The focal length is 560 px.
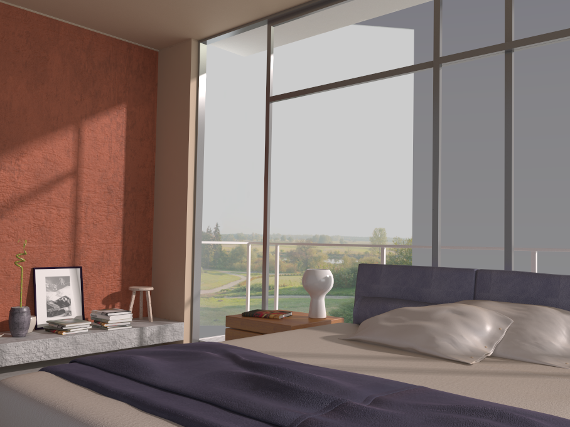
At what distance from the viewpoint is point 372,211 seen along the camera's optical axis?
76.8 ft

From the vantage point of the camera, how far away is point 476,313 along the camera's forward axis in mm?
2754

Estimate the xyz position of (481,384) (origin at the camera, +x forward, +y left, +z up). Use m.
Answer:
(2.10, -0.75, -0.65)

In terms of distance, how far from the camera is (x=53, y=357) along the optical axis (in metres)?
4.60

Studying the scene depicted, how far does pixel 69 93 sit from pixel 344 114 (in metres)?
18.9

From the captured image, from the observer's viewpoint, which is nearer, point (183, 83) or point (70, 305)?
point (70, 305)

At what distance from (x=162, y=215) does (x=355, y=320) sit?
119 inches

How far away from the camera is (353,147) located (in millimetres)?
23409

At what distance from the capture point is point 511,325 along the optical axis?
8.88ft

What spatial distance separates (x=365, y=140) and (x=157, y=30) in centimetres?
1860

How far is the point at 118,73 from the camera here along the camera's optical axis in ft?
18.9

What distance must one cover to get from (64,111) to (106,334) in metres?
2.13

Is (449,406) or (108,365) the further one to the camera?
(108,365)

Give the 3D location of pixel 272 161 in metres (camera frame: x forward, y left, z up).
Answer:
(22.91, 0.53, 2.14)

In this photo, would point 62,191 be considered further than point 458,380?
Yes

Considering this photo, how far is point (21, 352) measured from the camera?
442cm

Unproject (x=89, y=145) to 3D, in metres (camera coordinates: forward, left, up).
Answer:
(5.50, 1.92, 0.67)

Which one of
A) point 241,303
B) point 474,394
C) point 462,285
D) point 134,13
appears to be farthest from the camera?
point 241,303

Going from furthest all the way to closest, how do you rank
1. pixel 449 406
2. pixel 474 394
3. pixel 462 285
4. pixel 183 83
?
1. pixel 183 83
2. pixel 462 285
3. pixel 474 394
4. pixel 449 406

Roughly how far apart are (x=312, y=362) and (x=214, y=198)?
20320 mm

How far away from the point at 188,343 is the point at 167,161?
3496mm

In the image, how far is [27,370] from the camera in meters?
4.60

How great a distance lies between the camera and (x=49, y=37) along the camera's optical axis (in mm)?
5235
